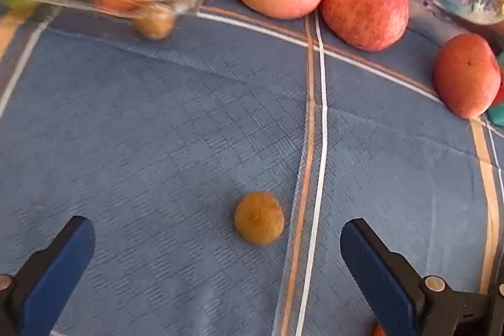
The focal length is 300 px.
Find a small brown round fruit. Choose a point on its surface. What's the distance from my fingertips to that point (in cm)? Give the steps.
Where the fingertips would meet: pixel (214, 208), depth: about 13.1 cm
Small brown round fruit: pixel (258, 218), depth: about 13.6 cm
Forward = object depth - fingertip depth = 13.6 - 13.1 = 0.5 cm
Right of the fingertips: about 2.1 cm
Down from the fingertips: about 0.7 cm
Straight-line distance = sqrt(forward^2 + right^2 + down^2) = sqrt(0.5^2 + 2.1^2 + 0.7^2) = 2.3 cm
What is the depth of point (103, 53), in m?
0.175
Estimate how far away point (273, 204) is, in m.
0.141
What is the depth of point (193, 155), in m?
0.161
